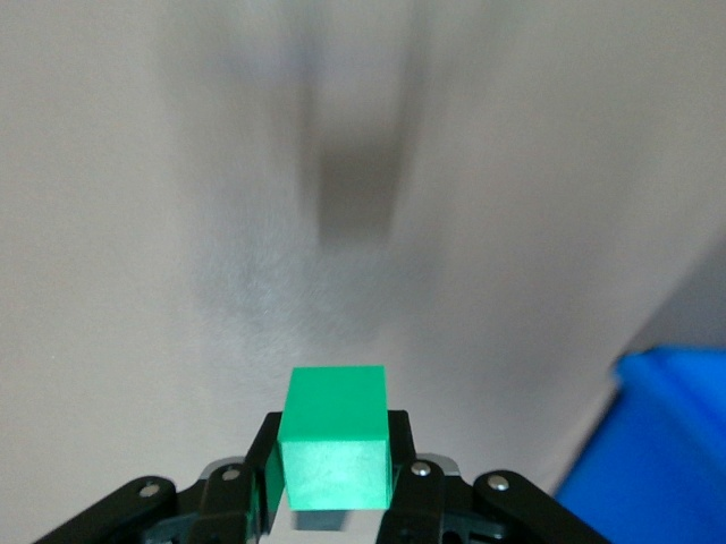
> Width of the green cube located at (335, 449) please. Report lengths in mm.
roughly 34 mm
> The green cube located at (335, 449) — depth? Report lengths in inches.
The camera is 5.3 in from the green cube located at (335, 449).
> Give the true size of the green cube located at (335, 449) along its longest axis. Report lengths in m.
0.049 m.
